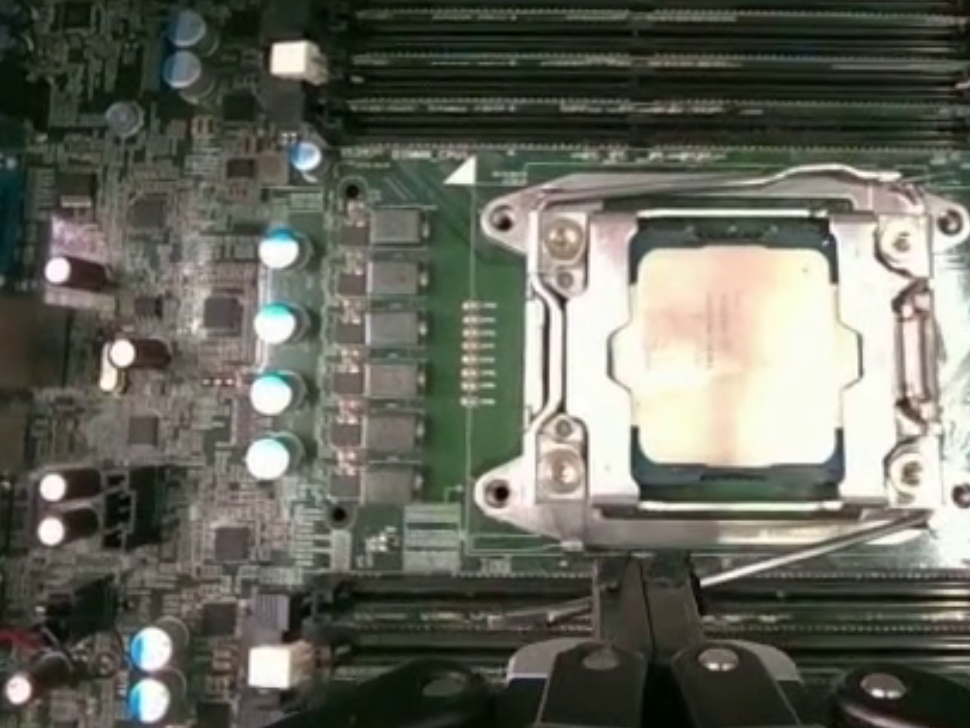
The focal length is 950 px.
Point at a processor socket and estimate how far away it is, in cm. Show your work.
Location: (737, 347)
Opposite edges: (526, 358), (937, 358)
Apparent span = 937 - 526 = 411 px
Real span ≈ 8.3 cm
Depth = focal length * real span / apparent span = 950 * 8.3 / 411 = 19.2 cm
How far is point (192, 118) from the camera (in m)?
0.203
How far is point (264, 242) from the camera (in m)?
0.190
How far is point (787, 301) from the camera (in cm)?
19.0
